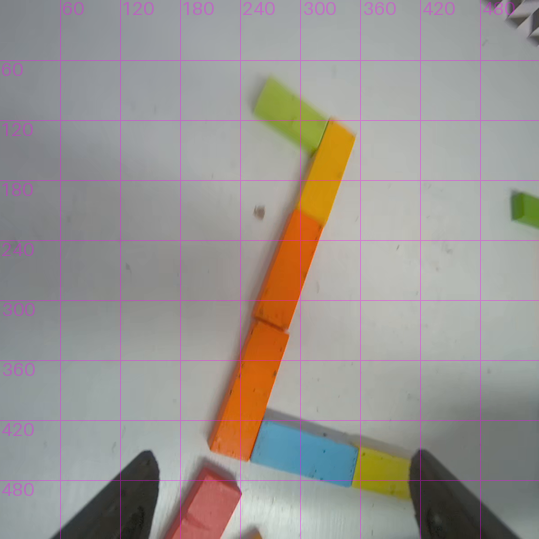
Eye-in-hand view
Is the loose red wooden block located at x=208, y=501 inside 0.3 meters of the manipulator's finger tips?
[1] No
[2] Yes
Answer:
2
